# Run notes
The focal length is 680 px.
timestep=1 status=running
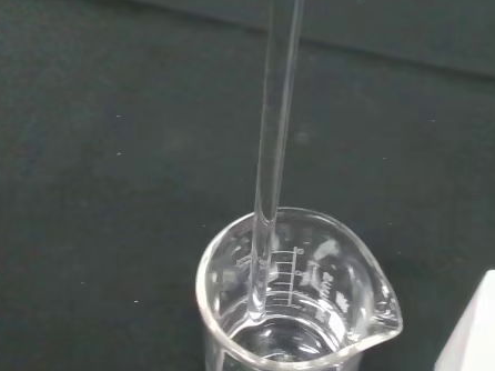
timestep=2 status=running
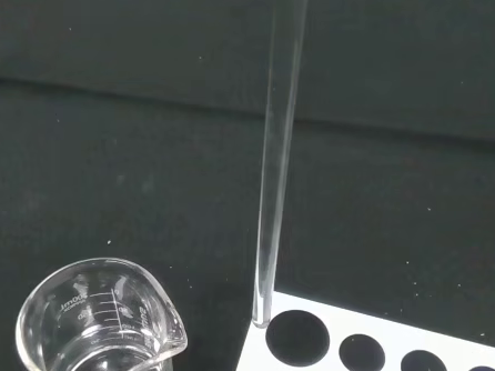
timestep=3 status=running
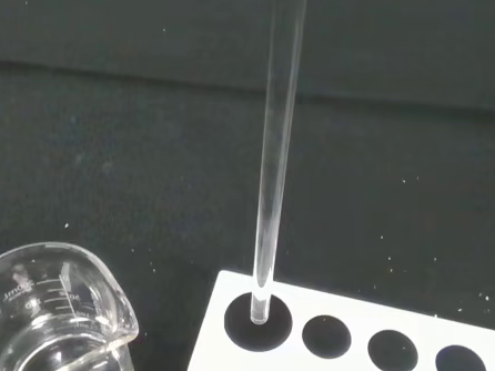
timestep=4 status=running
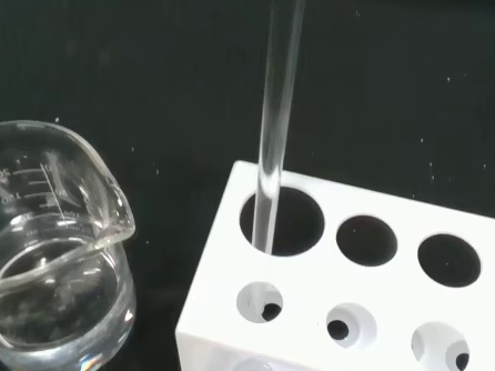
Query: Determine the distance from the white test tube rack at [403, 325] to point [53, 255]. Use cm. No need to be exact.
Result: Around 16 cm.
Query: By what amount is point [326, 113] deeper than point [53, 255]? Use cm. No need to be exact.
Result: Around 8 cm.
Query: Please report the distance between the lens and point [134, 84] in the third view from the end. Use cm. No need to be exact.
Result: Around 57 cm.
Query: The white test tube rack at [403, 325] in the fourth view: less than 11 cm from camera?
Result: No.
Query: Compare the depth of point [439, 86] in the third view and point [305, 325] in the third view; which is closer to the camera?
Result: Point [305, 325] in the third view.
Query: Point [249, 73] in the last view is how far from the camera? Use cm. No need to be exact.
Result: Around 40 cm.
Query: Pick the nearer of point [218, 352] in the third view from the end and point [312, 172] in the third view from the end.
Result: Point [218, 352] in the third view from the end.
